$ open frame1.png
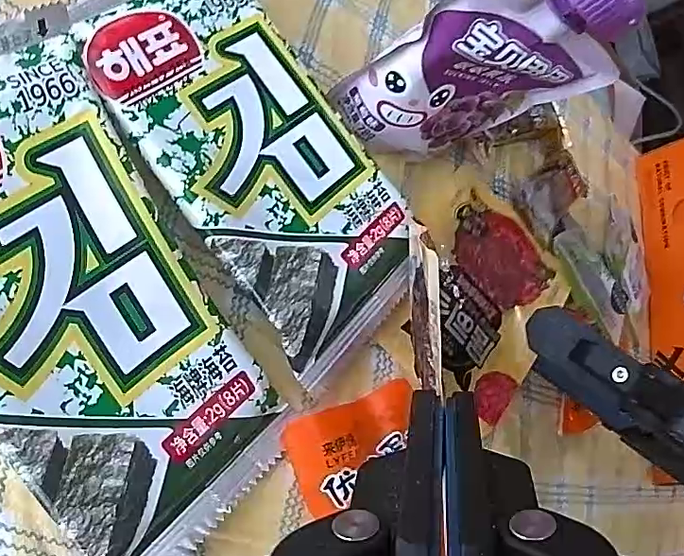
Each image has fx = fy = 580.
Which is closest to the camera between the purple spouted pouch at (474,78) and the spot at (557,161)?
The purple spouted pouch at (474,78).
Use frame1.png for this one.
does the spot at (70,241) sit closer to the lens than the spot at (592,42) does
Yes.
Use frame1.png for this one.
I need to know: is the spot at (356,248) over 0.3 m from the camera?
No.
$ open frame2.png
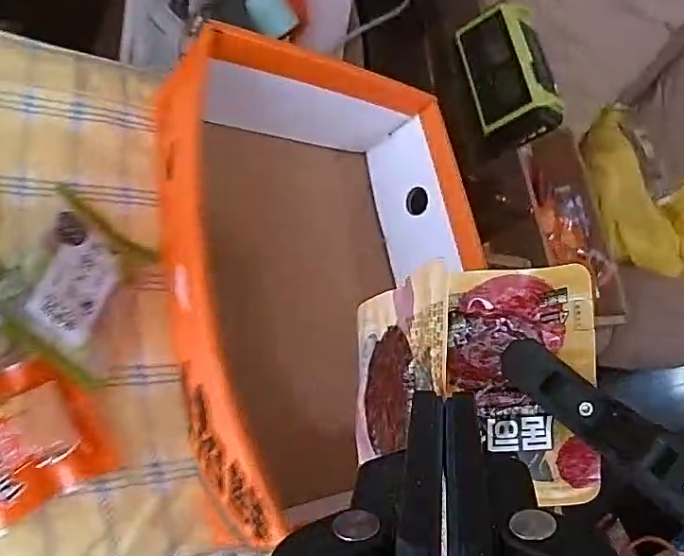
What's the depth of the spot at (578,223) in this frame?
0.919 m.
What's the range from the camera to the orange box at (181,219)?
0.253 m.
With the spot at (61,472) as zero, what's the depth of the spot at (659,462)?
-0.065 m.
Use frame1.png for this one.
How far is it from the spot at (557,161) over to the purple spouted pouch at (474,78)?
0.112 m.
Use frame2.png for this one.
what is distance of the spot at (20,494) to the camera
0.205 m.
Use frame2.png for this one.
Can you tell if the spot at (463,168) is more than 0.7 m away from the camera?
No.
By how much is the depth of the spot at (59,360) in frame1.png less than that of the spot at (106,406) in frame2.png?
0.128 m.
